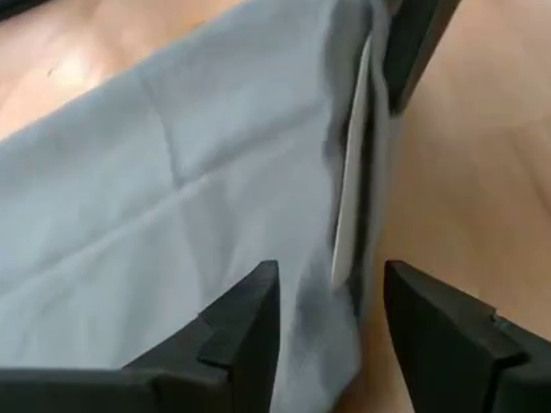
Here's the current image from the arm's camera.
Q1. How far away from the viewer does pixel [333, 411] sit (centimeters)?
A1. Pixel [333, 411] has a depth from the camera of 9.9 centimeters.

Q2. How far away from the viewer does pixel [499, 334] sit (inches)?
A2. Pixel [499, 334] appears at a camera distance of 2.6 inches.

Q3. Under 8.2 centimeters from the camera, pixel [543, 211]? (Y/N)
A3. N

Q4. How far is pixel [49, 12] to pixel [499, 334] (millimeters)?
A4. Going straight from pixel [49, 12] to pixel [499, 334] covers 513 millimeters.

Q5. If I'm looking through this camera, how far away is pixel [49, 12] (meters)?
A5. The z-distance from the camera to pixel [49, 12] is 0.445 meters.

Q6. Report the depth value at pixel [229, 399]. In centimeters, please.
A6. The estimated depth of pixel [229, 399] from the camera is 5.6 centimeters.

